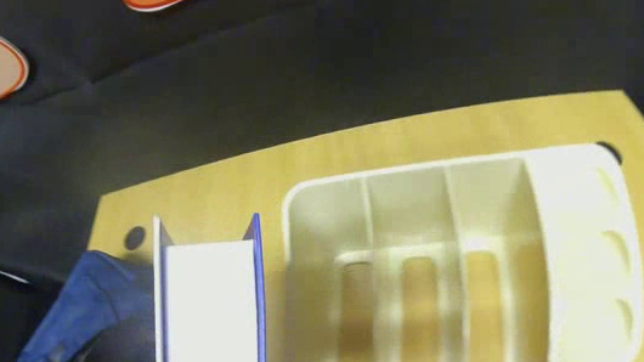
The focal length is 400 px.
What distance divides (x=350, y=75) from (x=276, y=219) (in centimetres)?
27.9

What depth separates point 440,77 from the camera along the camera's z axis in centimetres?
53.5

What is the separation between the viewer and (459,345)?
1.398 ft

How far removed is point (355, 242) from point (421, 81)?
0.916 feet

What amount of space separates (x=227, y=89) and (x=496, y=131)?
0.42m

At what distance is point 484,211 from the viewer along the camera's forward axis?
445 millimetres

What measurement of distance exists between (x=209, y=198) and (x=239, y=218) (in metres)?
0.09

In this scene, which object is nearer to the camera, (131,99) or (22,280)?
(131,99)

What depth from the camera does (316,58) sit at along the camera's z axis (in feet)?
1.55

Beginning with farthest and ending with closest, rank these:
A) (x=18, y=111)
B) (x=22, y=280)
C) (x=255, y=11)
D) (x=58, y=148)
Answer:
(x=22, y=280), (x=58, y=148), (x=18, y=111), (x=255, y=11)

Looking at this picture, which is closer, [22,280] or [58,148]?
[58,148]

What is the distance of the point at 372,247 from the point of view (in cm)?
48.6

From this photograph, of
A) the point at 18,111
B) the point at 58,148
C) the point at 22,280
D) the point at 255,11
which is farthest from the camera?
the point at 22,280

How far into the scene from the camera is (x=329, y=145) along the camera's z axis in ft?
2.20

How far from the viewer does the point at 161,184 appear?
746mm

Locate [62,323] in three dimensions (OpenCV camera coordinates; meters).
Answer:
(-0.404, 0.252, 0.475)

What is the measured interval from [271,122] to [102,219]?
18.03 inches

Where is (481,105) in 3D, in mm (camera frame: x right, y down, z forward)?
(284, -156, 625)

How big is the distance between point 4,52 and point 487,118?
2.313 feet

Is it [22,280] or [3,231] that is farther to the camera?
[22,280]

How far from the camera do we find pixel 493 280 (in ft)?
1.51

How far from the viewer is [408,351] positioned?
43.8 centimetres

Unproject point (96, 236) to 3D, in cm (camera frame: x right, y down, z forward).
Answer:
(-47.7, 12.4, 72.0)
